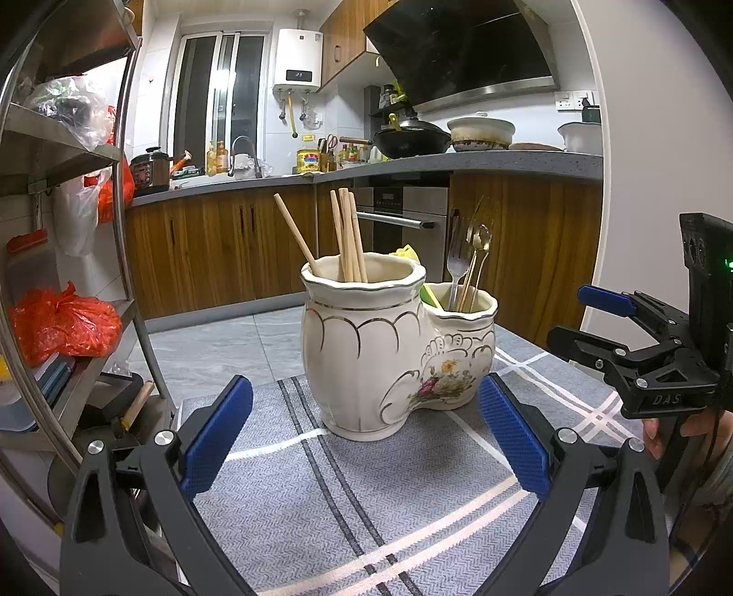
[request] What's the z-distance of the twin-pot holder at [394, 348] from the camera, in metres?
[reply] 0.170 metres
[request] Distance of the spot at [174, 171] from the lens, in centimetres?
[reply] 153.4 centimetres
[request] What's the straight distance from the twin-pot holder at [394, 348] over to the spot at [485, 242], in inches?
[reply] 6.4 inches
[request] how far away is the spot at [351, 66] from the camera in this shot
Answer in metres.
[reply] 1.262 metres
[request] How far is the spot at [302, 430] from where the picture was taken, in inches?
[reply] 8.4 inches
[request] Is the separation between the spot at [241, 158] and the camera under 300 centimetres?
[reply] yes
